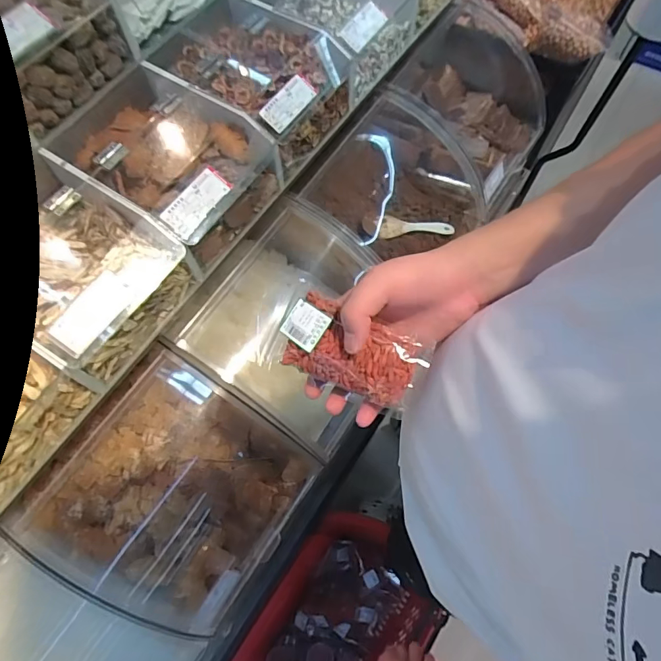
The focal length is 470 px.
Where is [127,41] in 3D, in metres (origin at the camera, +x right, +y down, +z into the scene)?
(-0.287, -0.408, 0.658)

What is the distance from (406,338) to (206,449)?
0.48 metres

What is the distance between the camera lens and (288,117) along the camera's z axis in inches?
25.88

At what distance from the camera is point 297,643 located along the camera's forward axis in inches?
43.58

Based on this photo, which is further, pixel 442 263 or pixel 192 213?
pixel 192 213

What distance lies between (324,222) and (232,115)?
9.05 inches

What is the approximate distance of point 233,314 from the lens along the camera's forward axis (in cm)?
91.0

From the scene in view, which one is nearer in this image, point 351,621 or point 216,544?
point 216,544

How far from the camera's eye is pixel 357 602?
3.804 ft

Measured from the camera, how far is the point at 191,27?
73.0 cm

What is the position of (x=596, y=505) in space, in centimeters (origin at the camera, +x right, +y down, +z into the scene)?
(11.0, 7.2, 19.2)

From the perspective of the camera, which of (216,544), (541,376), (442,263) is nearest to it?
(541,376)

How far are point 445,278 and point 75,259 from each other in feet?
1.57

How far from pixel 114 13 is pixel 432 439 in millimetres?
690

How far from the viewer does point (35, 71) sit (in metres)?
0.58

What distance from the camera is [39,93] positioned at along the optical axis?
1.945 feet

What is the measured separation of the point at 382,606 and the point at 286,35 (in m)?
1.24

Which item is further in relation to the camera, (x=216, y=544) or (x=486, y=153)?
(x=486, y=153)

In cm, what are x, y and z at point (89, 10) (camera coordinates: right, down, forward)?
(-30.9, -41.1, 59.7)

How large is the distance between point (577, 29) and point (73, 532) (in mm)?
1227

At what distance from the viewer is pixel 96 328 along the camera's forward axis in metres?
0.54

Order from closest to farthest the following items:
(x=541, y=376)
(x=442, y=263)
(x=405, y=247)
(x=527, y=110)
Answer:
(x=541, y=376)
(x=442, y=263)
(x=405, y=247)
(x=527, y=110)

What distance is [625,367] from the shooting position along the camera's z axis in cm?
20.6
